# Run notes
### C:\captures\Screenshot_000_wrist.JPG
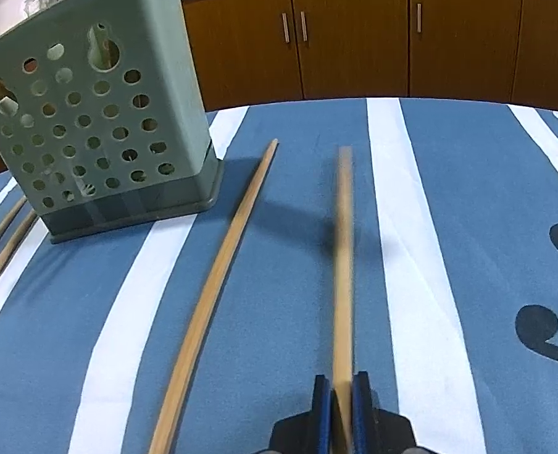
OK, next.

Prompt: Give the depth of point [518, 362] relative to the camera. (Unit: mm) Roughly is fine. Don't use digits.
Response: One hundred sixteen millimetres

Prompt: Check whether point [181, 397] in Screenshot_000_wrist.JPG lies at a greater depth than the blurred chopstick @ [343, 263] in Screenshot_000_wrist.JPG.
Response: No

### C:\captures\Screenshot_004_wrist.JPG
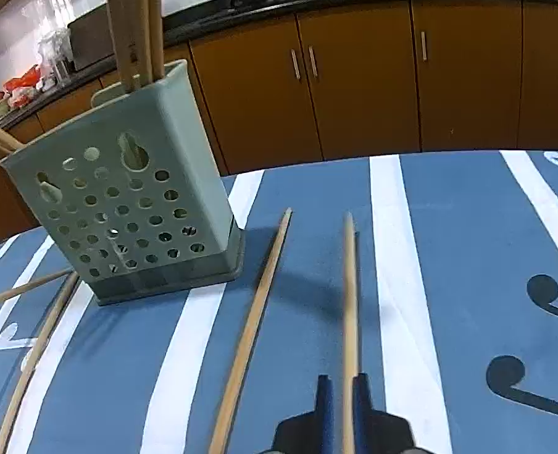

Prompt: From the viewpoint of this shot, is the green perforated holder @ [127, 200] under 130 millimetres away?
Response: No

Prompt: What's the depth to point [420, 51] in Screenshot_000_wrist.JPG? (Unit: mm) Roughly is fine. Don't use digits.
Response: One thousand one hundred seventy-five millimetres

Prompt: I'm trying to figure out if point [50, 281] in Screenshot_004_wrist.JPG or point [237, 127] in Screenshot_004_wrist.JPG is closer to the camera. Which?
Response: Point [50, 281] in Screenshot_004_wrist.JPG

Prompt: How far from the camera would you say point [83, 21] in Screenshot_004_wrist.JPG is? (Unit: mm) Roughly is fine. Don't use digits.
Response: One thousand six hundred millimetres

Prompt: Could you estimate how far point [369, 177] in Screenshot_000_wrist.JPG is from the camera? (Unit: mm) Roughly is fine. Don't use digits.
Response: Two hundred twenty-two millimetres

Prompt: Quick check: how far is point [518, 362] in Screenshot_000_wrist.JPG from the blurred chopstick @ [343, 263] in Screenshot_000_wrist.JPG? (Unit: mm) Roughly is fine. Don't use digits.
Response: Eighty-six millimetres

